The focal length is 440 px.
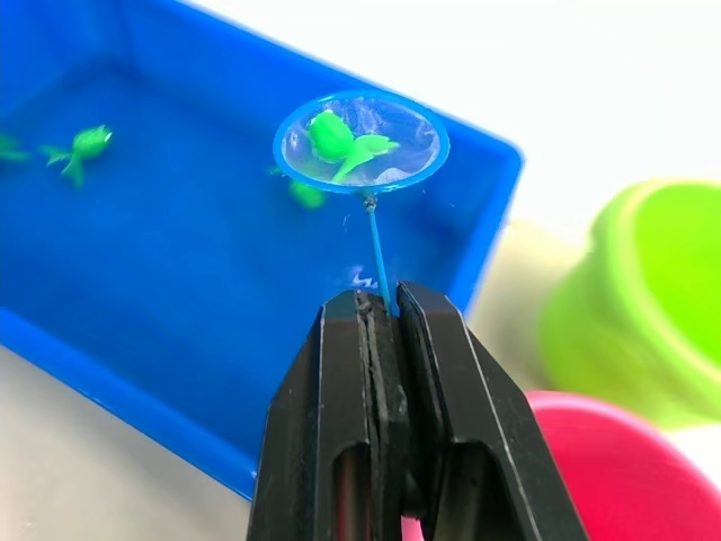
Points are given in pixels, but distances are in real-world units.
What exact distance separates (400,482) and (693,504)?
0.477 feet

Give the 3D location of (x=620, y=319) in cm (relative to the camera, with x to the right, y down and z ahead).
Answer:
(10.2, 2.0, 17.2)

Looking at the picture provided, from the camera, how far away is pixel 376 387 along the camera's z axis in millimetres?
63

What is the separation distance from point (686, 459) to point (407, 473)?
0.462 ft

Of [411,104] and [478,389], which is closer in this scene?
[478,389]

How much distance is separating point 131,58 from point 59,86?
0.046m

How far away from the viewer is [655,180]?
0.196 m

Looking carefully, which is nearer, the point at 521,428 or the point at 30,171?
the point at 521,428

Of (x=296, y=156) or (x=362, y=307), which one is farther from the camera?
(x=296, y=156)

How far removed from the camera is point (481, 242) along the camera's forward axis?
0.654 feet

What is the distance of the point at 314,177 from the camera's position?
175 millimetres

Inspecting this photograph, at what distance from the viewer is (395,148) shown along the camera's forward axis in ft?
0.613

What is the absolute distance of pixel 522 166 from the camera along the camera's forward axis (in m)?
0.221

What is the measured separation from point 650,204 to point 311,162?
0.156 metres

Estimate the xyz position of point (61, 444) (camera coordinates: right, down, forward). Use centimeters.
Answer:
(-13.1, 7.7, 18.9)

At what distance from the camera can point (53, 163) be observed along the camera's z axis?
9.61 inches

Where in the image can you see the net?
(362, 140)

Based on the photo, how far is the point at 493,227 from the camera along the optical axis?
8.01 inches
